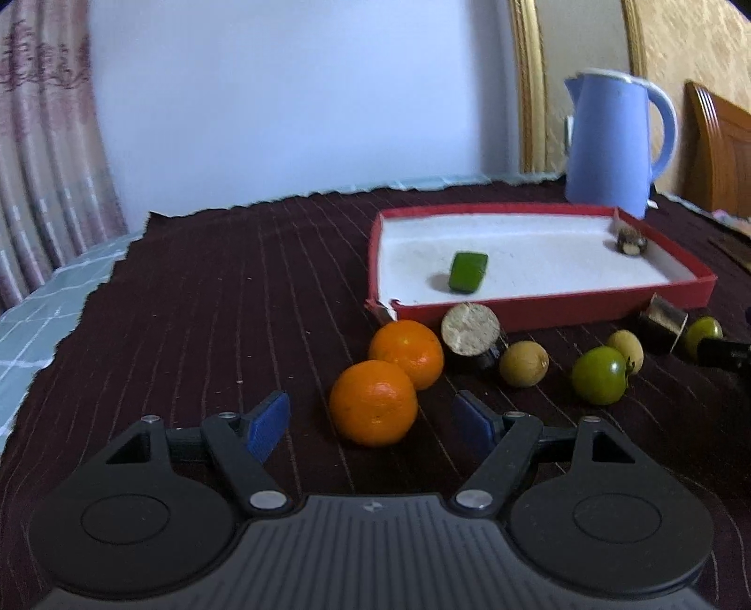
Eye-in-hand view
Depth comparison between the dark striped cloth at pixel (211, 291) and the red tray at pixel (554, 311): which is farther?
the dark striped cloth
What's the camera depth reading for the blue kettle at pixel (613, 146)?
39.7 cm
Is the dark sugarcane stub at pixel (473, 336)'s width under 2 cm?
no
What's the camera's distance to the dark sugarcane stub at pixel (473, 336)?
19.5 cm
